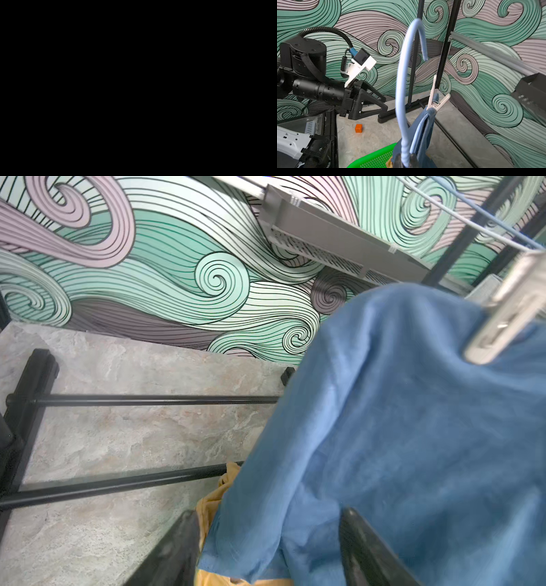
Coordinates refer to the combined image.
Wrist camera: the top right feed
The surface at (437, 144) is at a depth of 0.64 m.
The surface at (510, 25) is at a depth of 0.55 m.
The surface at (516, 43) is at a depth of 0.55 m.
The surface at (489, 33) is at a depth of 0.63 m.
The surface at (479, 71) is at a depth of 0.71 m.
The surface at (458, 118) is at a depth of 0.79 m.
